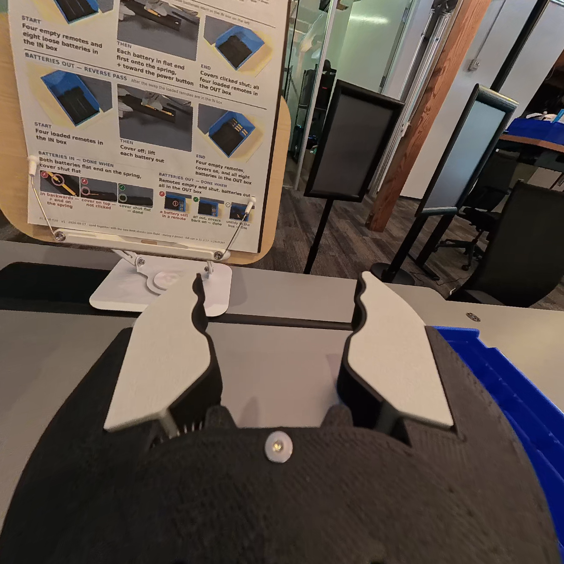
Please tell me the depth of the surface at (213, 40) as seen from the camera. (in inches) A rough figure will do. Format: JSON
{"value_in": 11}
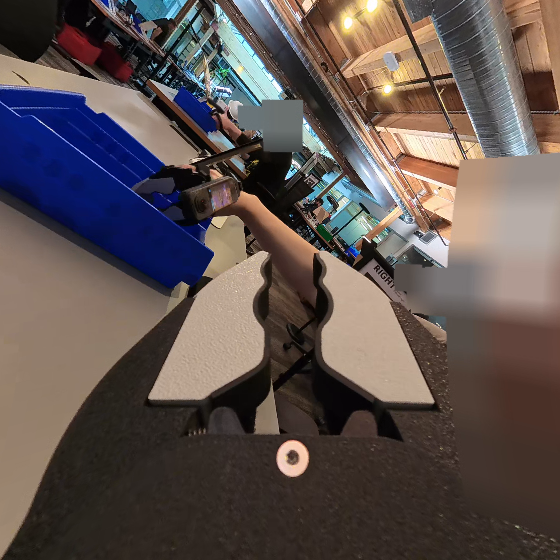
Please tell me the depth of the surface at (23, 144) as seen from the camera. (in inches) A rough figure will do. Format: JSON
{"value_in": 12}
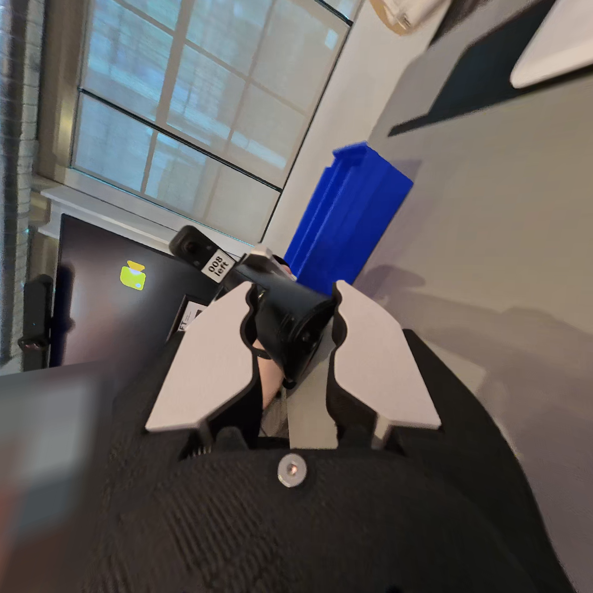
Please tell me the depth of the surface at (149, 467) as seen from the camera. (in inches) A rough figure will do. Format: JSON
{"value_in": 2}
